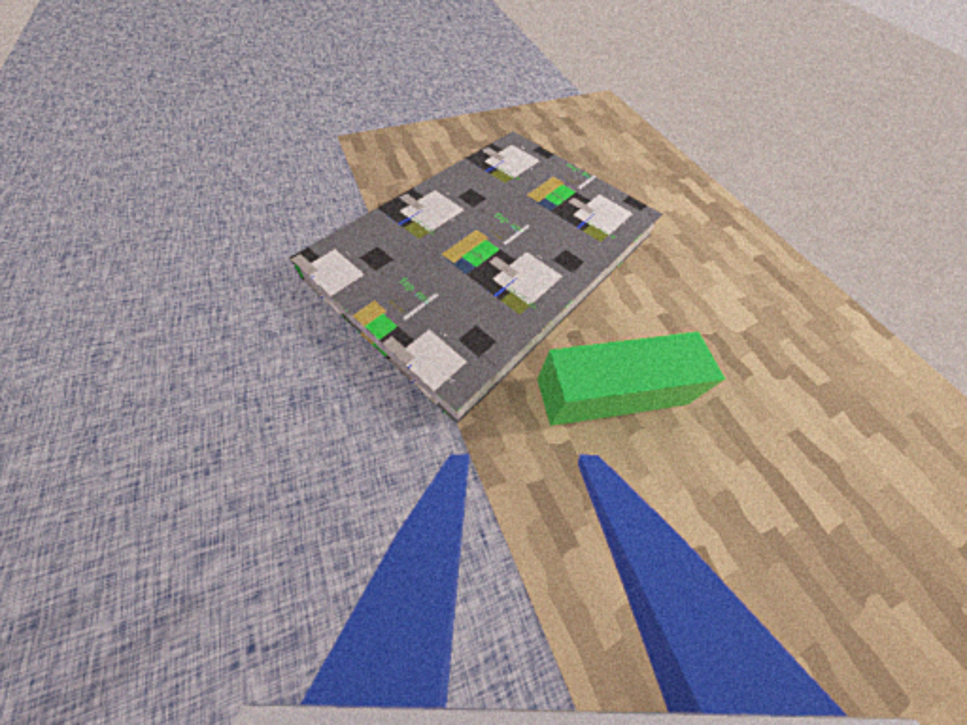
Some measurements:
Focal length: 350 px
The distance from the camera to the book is 10.0in.
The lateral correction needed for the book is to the left.
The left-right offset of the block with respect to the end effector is 2.6in right.
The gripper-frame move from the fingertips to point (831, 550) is 7.1in right, 3.7in down and 2.3in forward.
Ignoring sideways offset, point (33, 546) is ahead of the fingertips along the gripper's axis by 1.4in.
